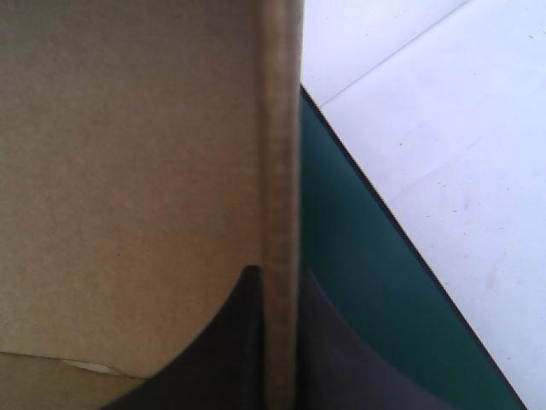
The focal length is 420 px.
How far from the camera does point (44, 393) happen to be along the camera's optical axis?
0.558ft

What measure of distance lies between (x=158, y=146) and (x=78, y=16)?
2.06 inches

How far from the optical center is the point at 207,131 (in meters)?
0.15

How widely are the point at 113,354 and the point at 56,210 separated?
0.06 meters

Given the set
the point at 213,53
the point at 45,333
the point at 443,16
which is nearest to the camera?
the point at 213,53

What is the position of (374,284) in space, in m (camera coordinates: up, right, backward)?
(-0.049, 0.051, -0.210)

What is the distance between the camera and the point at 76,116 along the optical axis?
15.7 cm

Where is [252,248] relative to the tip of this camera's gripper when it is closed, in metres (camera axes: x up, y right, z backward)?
(0.008, -0.009, -0.040)

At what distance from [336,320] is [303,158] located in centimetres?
12.3

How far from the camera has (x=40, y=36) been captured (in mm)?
152

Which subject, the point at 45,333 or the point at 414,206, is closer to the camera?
the point at 45,333

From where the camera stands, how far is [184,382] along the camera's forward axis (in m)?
0.07

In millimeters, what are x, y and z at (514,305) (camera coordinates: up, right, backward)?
(-70, 141, -247)

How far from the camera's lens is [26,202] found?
16.7 cm

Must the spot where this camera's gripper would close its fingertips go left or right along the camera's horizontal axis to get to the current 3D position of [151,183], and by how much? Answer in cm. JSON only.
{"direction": "left", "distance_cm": 4.7}

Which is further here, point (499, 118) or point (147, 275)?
point (499, 118)

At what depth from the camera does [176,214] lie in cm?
16.2

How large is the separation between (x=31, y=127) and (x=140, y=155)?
1.66 inches

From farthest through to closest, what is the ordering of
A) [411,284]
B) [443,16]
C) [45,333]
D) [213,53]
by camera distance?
[443,16] > [411,284] > [45,333] > [213,53]

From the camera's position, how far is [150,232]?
0.16 meters

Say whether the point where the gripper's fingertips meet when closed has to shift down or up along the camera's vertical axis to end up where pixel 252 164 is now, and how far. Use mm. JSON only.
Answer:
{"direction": "up", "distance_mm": 40}

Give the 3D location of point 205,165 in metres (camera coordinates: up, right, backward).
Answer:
(0.007, -0.025, -0.157)

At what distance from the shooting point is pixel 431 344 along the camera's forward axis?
212mm

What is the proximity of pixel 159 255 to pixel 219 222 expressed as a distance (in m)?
0.03

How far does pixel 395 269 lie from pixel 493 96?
118mm

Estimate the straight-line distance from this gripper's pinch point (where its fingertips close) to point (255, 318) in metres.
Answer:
0.03

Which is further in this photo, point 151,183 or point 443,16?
point 443,16
